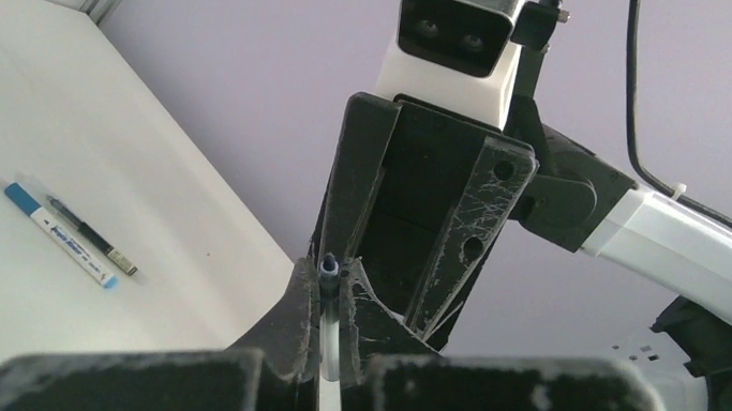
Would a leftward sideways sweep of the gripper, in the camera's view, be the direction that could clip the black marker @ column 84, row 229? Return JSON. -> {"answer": "yes"}
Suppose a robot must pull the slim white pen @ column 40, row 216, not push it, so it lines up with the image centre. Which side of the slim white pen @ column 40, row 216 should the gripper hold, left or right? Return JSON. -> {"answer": "right"}
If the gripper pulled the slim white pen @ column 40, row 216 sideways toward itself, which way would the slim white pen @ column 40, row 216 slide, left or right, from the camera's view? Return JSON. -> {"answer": "right"}
